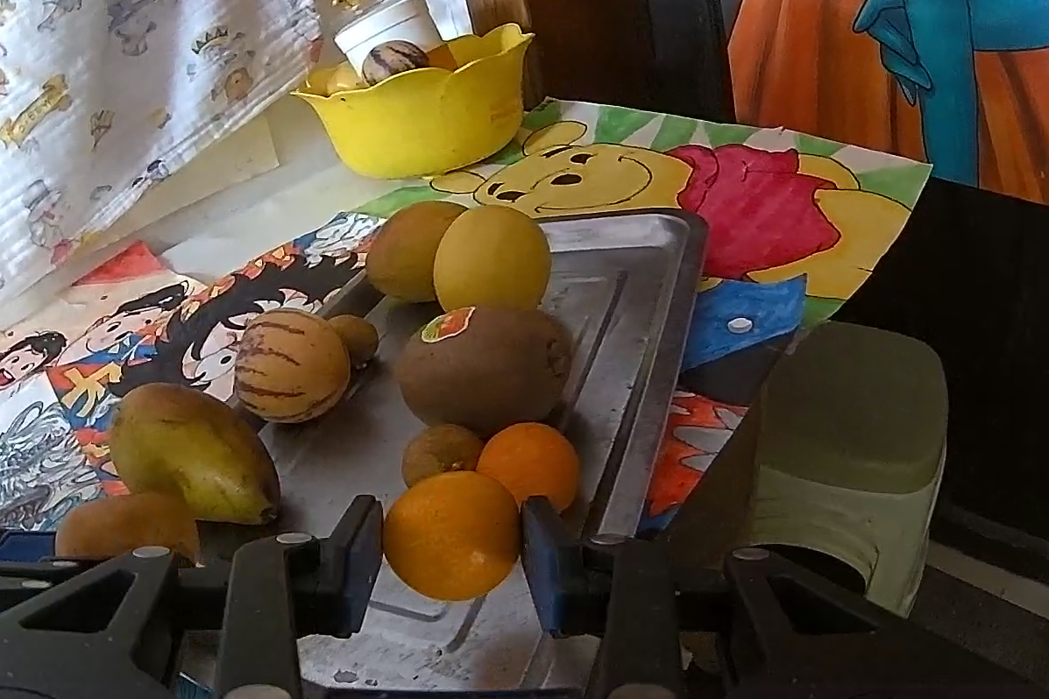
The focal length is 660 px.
1. Suppose the robot is aiming for the mango but is positioned above the stickered kiwi by mistake. To fix this, should it move left or right?
Left.
2. With y growing downward, would a filter keeping objects whose y is greater than the y of the lemon keep the small orange at pixel (528, 462)?
Yes.
3. Suppose the robot picks up the mango, then the white jar. Which way does its hand move between the picks, right or left?
Right.
4. Suppose the camera were aimed squarely at the stickered kiwi. Which way, right or left, should it pan to center the striped pepino melon?
Left.
5. Reading the image line by line, starting at the top like a page of text, which of the lemon or the white jar comes later?
The lemon.
6. Suppose the lemon was accidentally set down in the striped pepino melon's spot. To return it, should it go right or left in this view?
Right.
